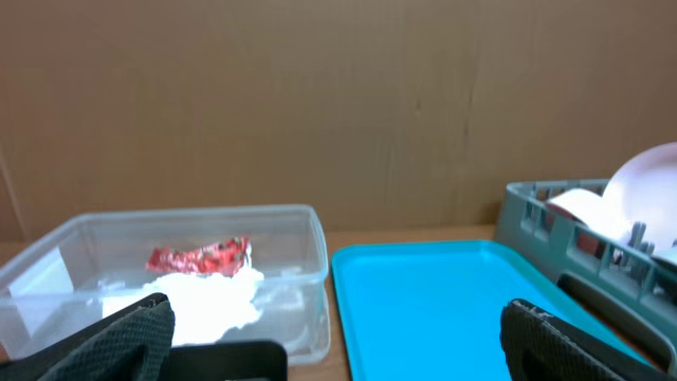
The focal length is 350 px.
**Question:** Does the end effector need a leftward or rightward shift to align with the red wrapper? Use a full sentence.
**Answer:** With respect to the fingers, the red wrapper is located on the left.

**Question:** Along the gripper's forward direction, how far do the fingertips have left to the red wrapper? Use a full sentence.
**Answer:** Ignoring sideways offset, the red wrapper is ahead of the fingertips along the gripper's pointing direction by 32.0 centimeters.

